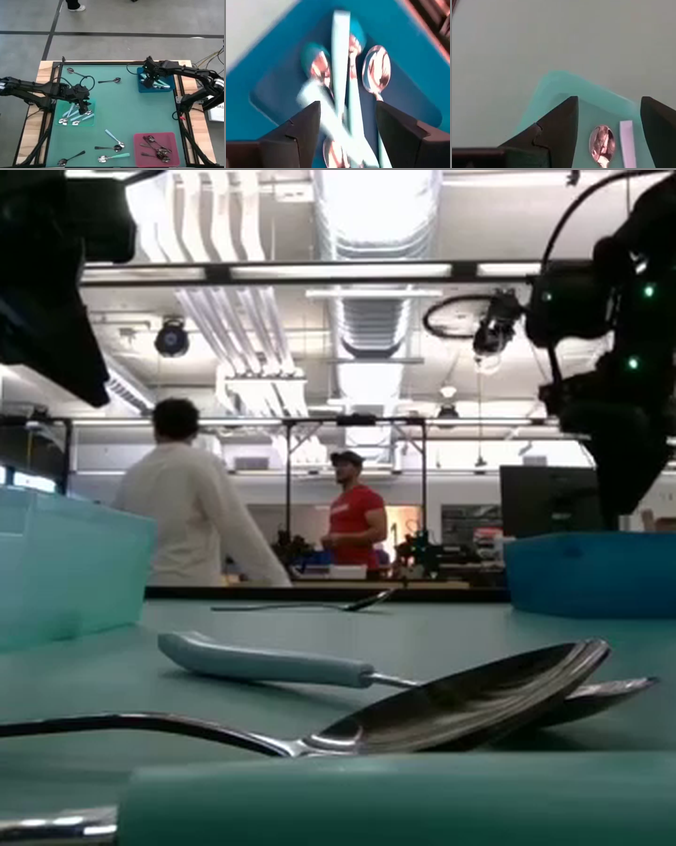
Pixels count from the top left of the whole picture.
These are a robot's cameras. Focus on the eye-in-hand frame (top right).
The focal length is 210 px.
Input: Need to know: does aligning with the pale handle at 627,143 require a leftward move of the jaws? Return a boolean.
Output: false
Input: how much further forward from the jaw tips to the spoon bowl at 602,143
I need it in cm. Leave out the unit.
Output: 9.4
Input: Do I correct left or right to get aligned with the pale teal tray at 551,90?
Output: left
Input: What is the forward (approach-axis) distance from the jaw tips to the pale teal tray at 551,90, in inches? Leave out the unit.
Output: 5.0
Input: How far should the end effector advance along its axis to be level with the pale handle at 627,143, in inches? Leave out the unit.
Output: 3.9
